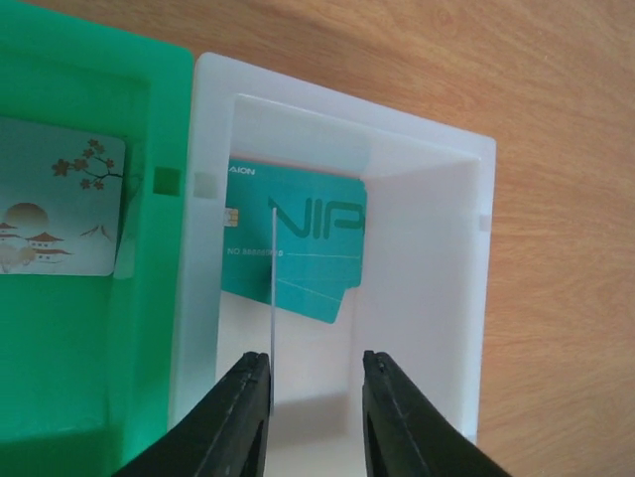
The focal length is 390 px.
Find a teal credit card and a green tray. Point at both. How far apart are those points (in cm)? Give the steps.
Teal credit card: at (320, 208), depth ~ 19.9 cm
Green tray: at (86, 340), depth ~ 15.8 cm
Gap in the image plane ~ 11.2 cm
Depth gap = 19.9 - 15.8 = 4.1 cm
Distance = sqrt(gap in the image plane**2 + depth gap**2) = sqrt(11.2**2 + 4.1**2) = 11.9 cm
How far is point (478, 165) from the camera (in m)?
0.154
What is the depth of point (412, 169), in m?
0.178
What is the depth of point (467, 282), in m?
0.155
